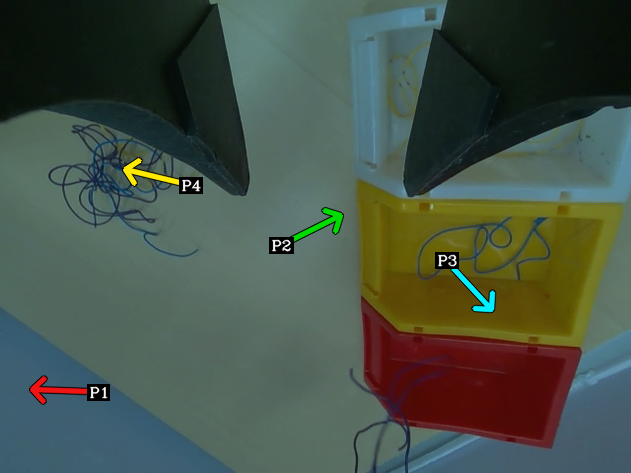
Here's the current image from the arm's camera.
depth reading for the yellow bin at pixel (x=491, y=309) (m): 0.32
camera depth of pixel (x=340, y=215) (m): 0.38
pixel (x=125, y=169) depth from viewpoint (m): 0.42
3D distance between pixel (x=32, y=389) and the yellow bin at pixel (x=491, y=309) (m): 0.67
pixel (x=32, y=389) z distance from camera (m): 0.59
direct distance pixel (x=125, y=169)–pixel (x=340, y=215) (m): 0.24
